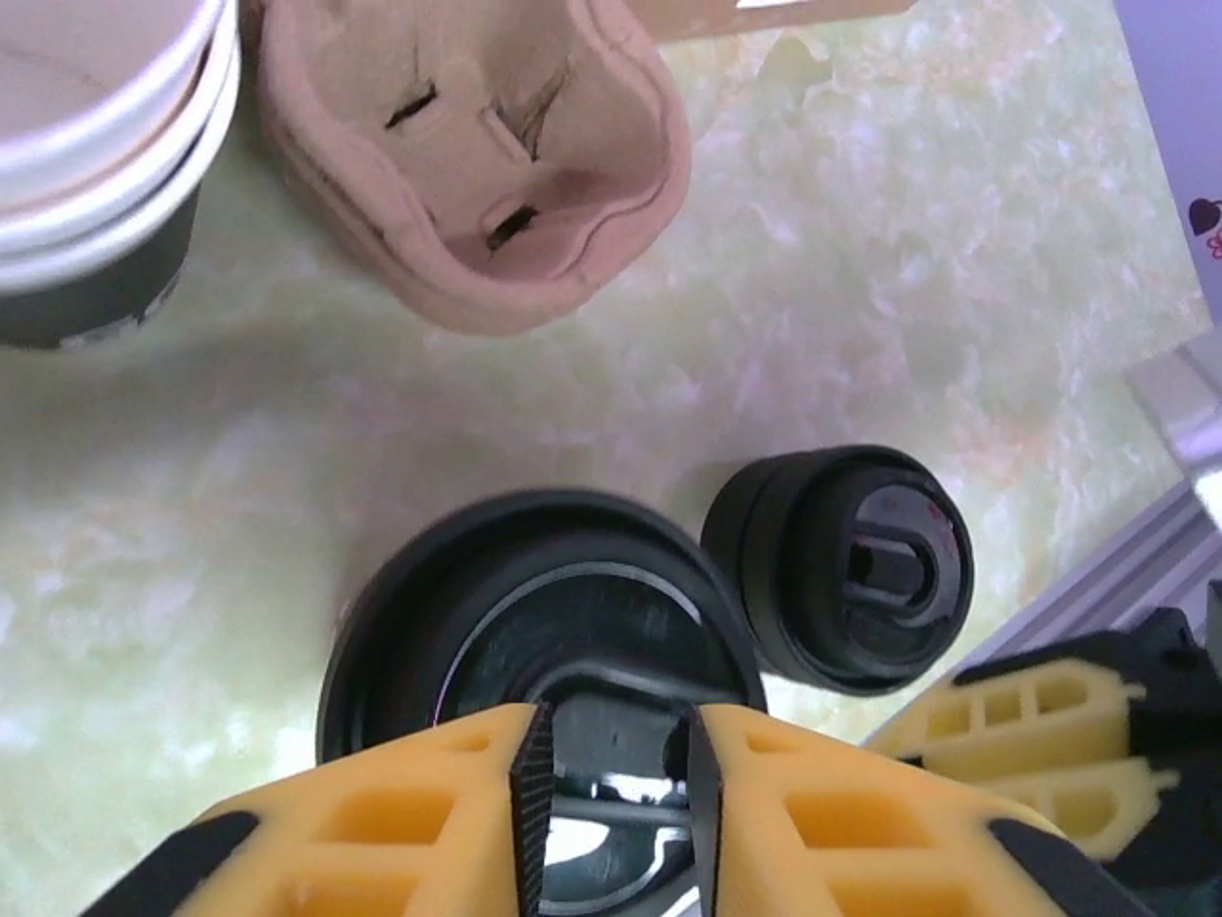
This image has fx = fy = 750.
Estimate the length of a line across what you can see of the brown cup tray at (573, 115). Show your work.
True size ≈ 11.1 cm
Edges: (291, 168), (690, 168)
Size in pixels = 690 - 291 = 399 px
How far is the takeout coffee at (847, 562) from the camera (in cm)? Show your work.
True size ≈ 8.7 cm
Edges: (791, 454), (909, 680)
Size in pixels = √((909 - 791)² + (680 - 454)²) = 255 px
Distance = focal length · true size / size in pixels = 750 · 8.7 / 255 = 25.6 cm
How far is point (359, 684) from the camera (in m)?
0.13
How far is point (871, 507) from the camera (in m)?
0.25
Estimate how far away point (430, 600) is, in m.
0.13
